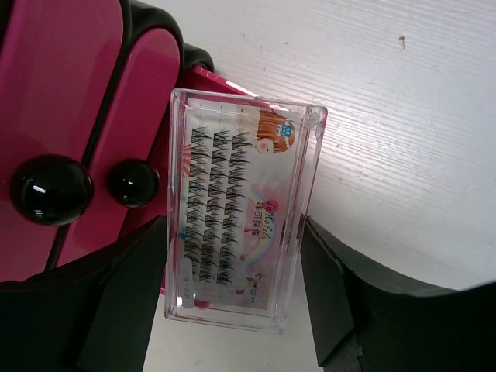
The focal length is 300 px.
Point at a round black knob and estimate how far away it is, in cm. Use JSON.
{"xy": [50, 186], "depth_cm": 12.1}
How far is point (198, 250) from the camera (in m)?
0.147
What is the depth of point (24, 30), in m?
0.102
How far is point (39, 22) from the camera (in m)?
0.105
